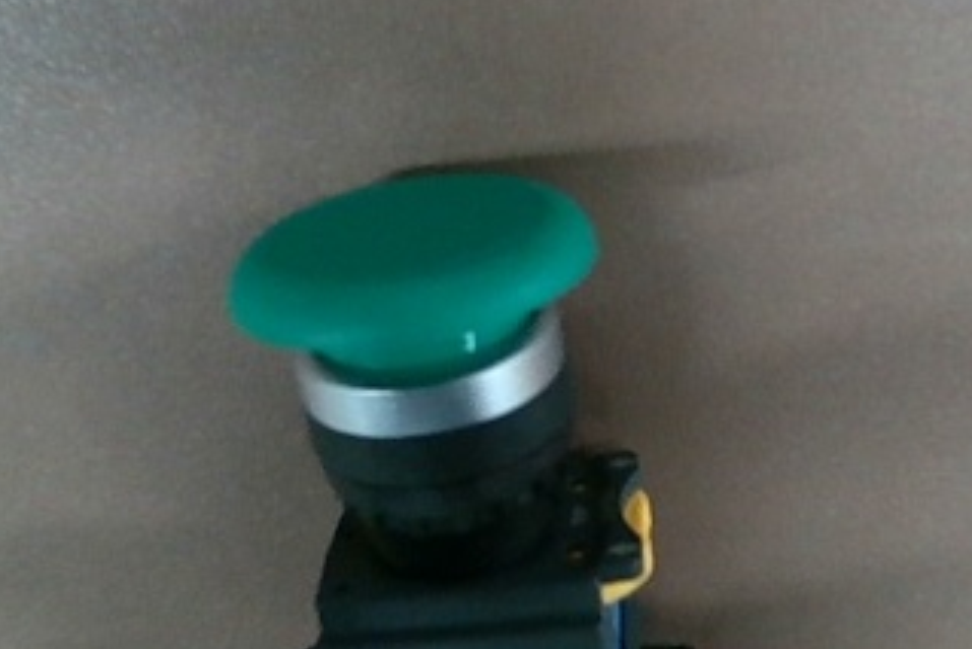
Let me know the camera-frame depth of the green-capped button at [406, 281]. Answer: 0.117 m.
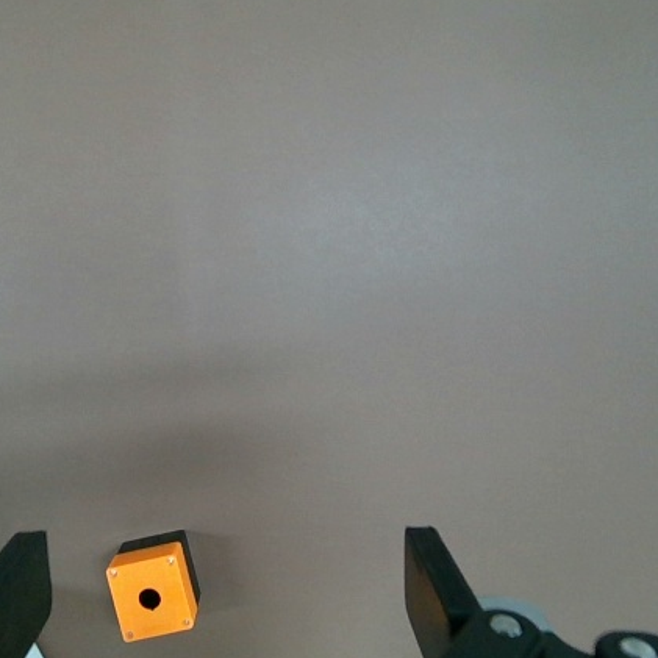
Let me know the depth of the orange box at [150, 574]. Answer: 0.593 m.
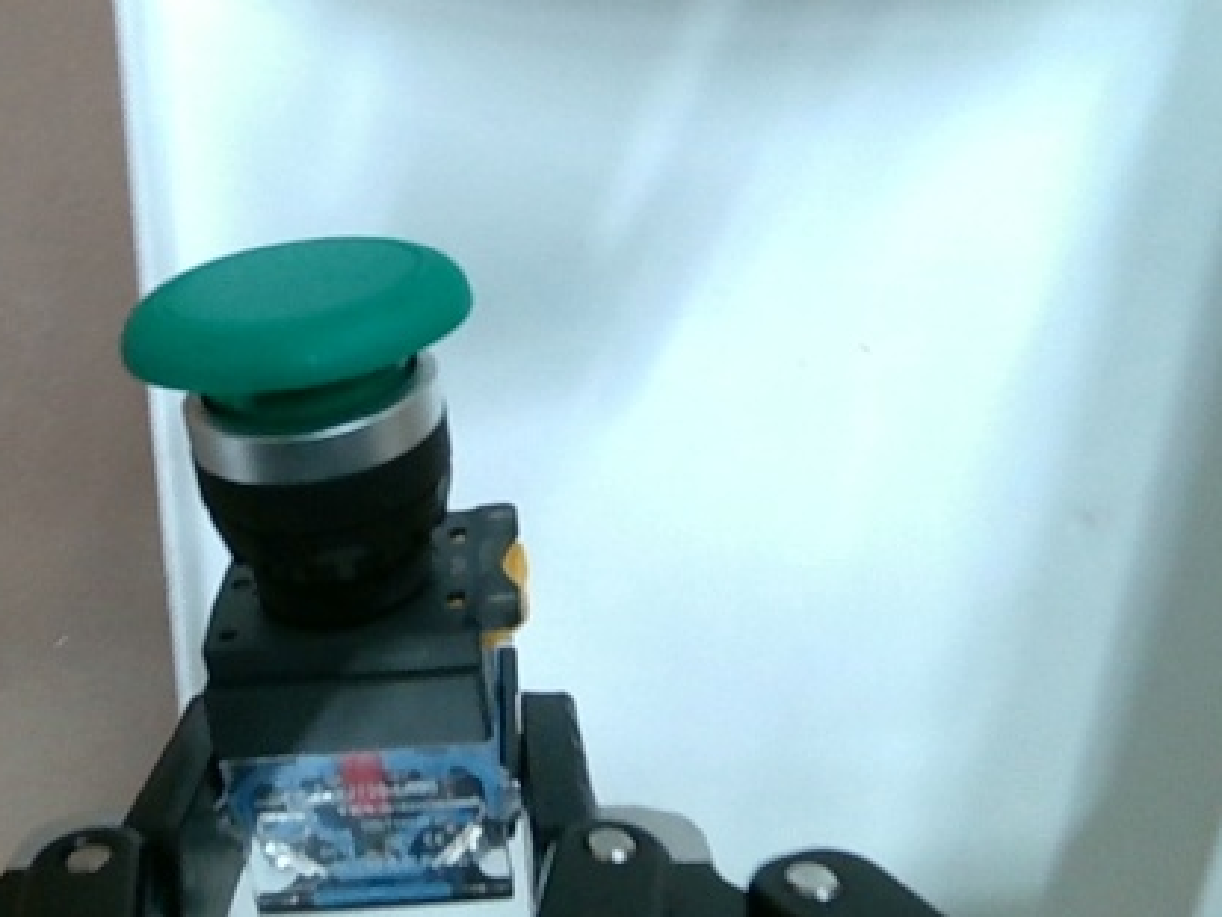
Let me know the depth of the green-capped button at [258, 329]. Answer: 0.123 m.
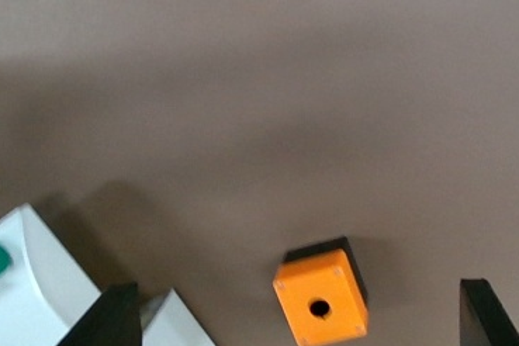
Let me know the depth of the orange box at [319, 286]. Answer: 0.529 m.
